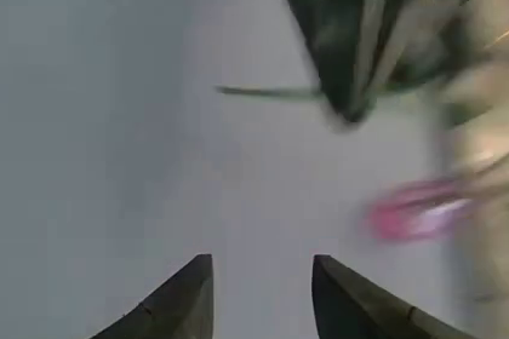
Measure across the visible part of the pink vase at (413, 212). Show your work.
Actual size ≈ 8.6 cm
Opposite edges: (370, 227), (461, 197)
Size in the image = √((461 - 370)² + (227 - 197)²) = 96 px
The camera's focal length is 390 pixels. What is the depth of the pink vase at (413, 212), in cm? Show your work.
Distance from the camera = focal length · actual size / size in the image = 390 · 8.6 / 96 = 34.9 cm
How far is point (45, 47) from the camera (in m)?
0.28
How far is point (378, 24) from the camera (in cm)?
17.2
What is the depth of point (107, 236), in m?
0.27
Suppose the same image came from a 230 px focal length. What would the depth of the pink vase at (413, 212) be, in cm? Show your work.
Distance from the camera = focal length · actual size / size in the image = 230 · 8.6 / 96 = 20.6 cm
